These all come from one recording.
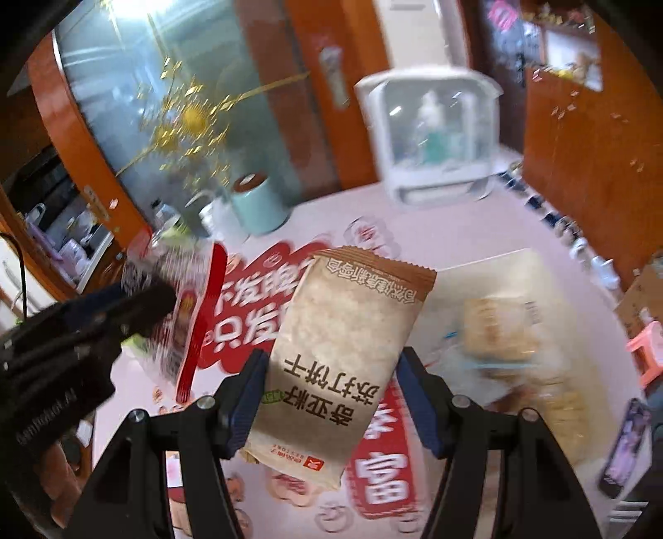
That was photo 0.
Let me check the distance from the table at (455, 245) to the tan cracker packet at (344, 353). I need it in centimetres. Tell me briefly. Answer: I get 41.5 centimetres.
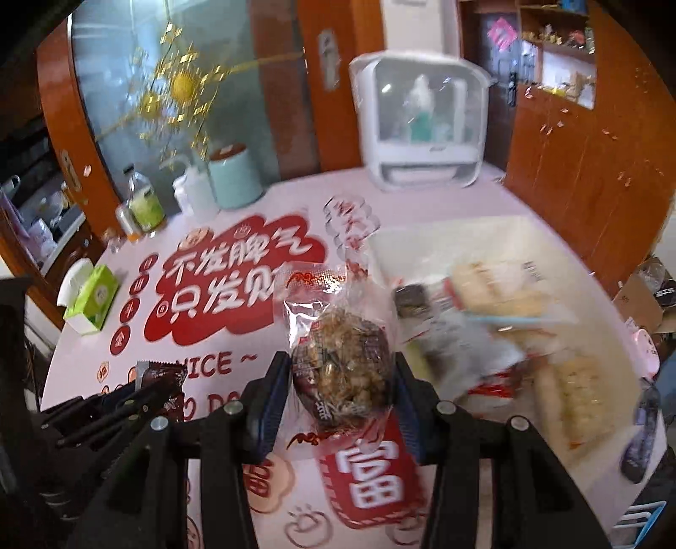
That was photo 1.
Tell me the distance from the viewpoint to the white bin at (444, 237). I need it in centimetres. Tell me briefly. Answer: Close to 29.6 centimetres.
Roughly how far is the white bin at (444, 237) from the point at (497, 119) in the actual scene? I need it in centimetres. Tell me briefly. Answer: roughly 295.0 centimetres
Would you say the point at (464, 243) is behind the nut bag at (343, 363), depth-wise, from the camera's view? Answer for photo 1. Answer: Yes
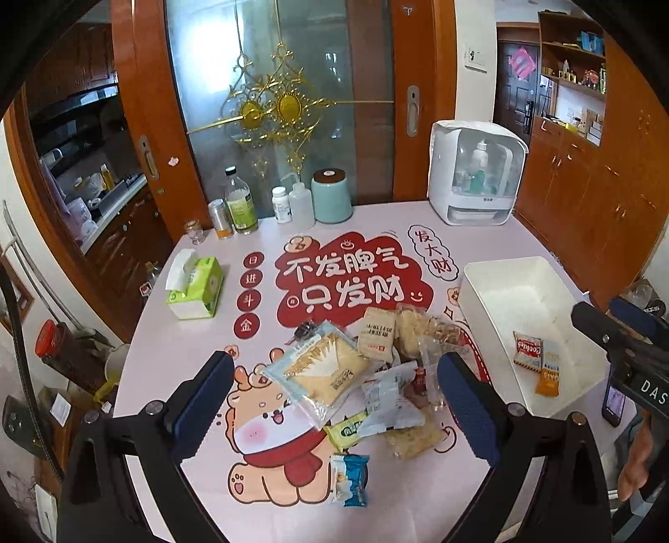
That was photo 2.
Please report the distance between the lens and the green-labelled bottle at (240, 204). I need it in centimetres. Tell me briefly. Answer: Its depth is about 64.5 centimetres.
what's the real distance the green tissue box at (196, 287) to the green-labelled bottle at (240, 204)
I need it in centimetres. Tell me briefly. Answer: Looks like 28.1 centimetres.
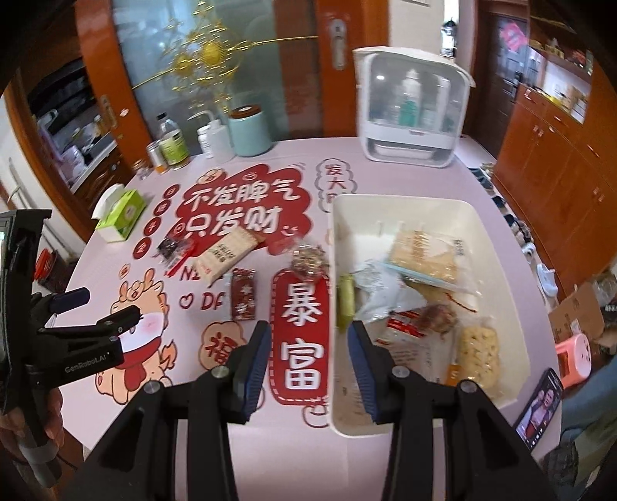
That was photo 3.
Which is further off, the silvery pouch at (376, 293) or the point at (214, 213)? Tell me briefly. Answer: The point at (214, 213), I'd say.
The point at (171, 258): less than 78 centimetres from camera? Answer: Yes
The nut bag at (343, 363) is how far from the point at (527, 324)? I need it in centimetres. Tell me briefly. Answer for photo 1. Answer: About 19.8 centimetres.
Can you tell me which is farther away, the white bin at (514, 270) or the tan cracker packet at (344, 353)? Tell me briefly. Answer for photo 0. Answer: The white bin, I'd say.
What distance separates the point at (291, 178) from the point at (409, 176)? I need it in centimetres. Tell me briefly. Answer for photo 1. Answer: I'd say 33.7 centimetres.
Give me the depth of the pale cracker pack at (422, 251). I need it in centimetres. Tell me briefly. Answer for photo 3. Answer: Roughly 29.8 centimetres from the viewpoint.
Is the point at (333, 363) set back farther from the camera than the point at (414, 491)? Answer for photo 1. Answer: No
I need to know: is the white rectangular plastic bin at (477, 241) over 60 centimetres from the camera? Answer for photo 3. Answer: No
